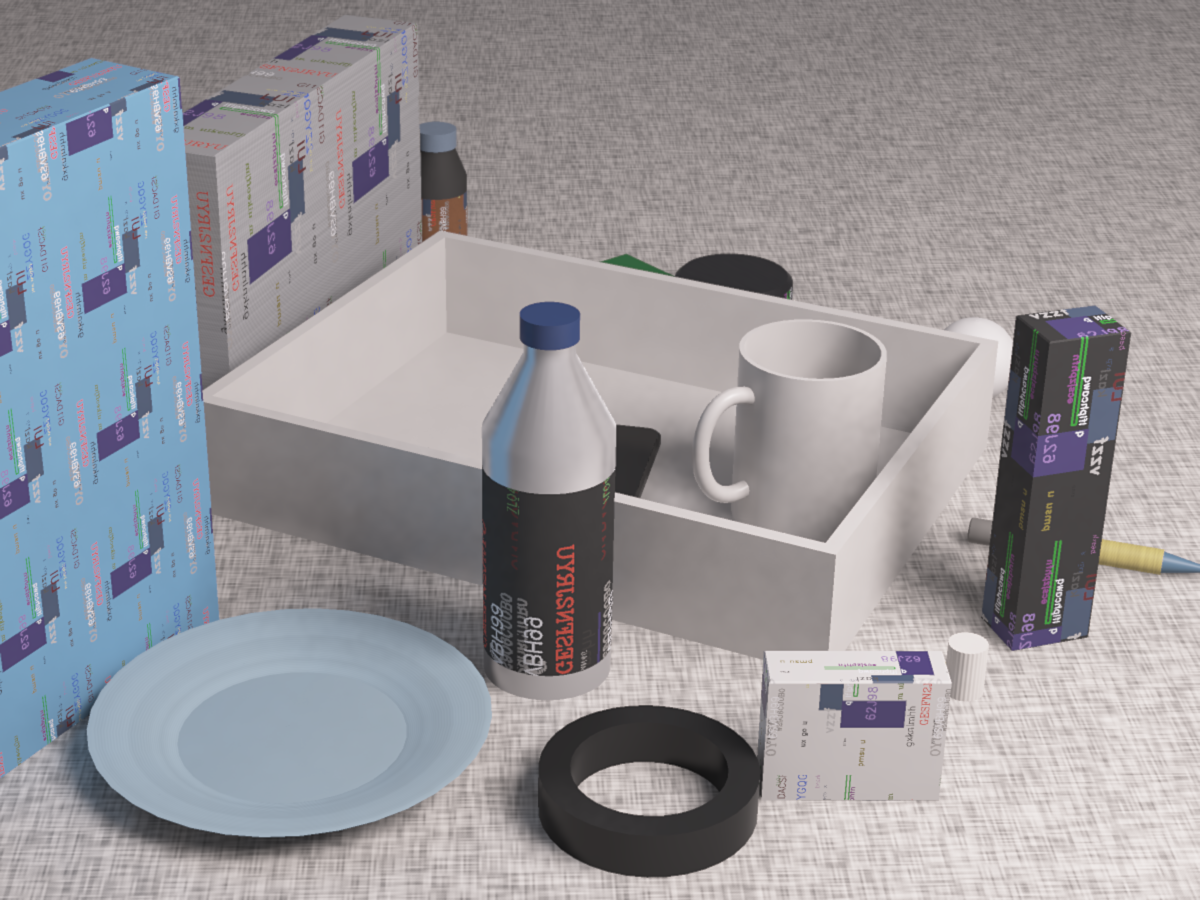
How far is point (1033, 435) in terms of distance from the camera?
3.717 ft

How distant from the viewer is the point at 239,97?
1.377m

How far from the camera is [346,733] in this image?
110.3cm

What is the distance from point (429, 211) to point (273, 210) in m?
0.244

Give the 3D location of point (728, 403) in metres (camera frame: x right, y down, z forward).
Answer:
(0.073, -0.027, 1.249)

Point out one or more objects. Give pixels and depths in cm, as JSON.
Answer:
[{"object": "cap", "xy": [967, 665], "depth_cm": 113.5}, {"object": "mug", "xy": [799, 426], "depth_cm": 124.6}]

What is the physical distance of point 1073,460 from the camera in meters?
1.143

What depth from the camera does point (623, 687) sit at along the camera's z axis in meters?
1.151

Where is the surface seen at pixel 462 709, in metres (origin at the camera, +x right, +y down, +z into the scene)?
(-0.070, 0.131, 1.106)

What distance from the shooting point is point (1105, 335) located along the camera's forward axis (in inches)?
43.84

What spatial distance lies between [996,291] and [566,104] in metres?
0.533

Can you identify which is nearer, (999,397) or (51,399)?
(51,399)

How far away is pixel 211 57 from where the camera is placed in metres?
2.112

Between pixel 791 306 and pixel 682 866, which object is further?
pixel 791 306

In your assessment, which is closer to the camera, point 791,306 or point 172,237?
point 172,237

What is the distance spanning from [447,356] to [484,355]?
0.084 ft

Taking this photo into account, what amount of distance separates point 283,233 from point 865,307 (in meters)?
0.453

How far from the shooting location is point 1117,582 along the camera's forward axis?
4.124 ft
